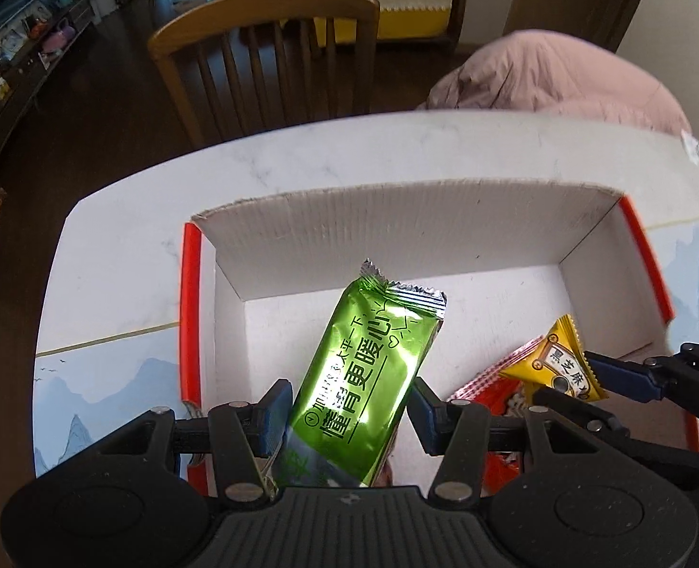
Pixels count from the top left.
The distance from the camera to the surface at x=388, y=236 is 22.2 centimetres.
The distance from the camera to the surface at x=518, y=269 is 28.4 centimetres.
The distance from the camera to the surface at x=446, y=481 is 6.2 centimetres.
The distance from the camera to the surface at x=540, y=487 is 5.4 centimetres.
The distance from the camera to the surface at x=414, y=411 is 12.8 centimetres.
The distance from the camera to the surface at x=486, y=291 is 27.5 centimetres.
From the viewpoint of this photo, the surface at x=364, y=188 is 18.1 centimetres away.
